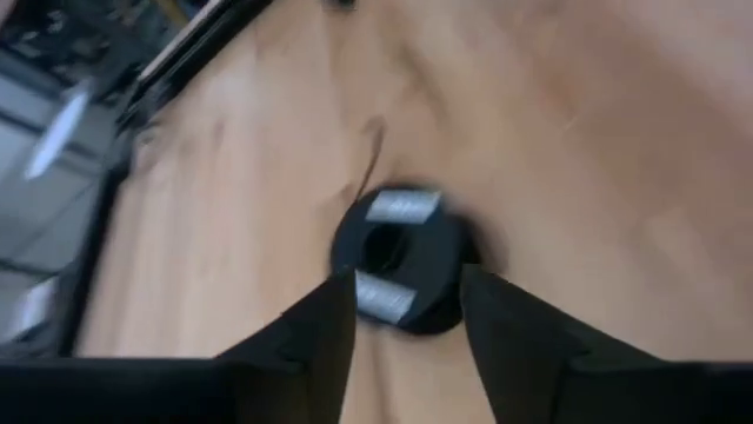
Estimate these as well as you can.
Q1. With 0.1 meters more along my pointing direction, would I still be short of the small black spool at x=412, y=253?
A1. No

